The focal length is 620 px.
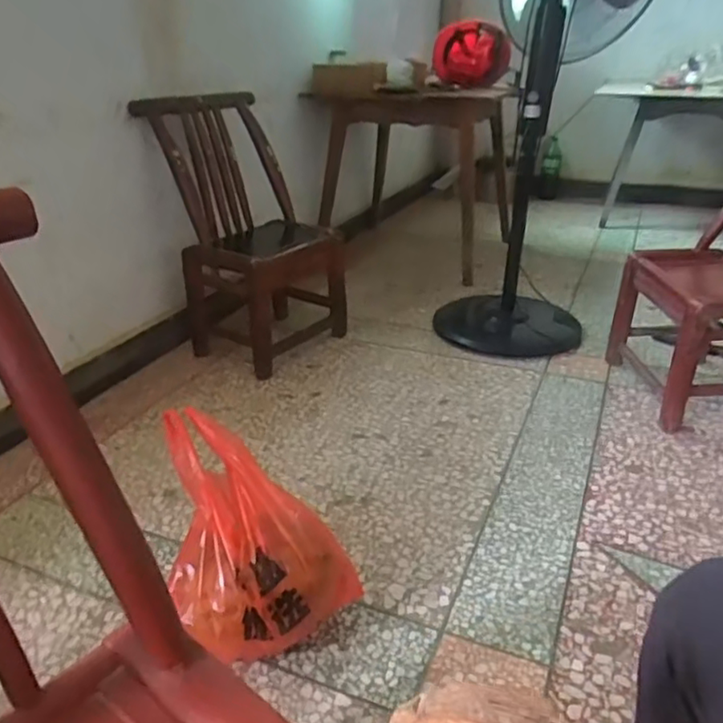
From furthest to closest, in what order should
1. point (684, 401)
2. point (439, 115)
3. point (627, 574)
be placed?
point (439, 115) > point (684, 401) > point (627, 574)

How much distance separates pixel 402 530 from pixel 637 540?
1.316 ft

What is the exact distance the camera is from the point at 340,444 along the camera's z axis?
131.9cm

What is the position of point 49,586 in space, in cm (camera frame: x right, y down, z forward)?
(-49.5, 35.8, 96.9)

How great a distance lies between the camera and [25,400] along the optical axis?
43.1 centimetres

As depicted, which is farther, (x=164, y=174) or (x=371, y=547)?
(x=164, y=174)

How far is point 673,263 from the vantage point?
4.640 feet

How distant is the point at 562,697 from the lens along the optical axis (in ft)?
2.594

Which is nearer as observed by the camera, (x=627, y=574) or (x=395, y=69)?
(x=627, y=574)

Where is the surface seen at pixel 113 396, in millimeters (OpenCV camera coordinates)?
(-584, 84, 1455)

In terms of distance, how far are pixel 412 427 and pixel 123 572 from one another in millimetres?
950

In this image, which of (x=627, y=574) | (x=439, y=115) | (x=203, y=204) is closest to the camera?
(x=627, y=574)

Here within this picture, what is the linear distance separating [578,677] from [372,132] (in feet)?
5.389

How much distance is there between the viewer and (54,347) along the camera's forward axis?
4.498 ft

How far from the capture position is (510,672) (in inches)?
32.62

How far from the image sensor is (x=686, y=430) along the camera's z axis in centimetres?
133.8

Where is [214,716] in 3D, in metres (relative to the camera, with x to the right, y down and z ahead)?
(-0.105, 0.254, 0.432)

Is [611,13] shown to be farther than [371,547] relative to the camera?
Yes

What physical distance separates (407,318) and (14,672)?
59.47 inches

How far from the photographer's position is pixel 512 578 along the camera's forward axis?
97.9 cm

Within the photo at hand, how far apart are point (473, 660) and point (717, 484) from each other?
651 mm

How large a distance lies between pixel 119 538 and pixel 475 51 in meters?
1.800

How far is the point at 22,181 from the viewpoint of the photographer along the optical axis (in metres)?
1.222
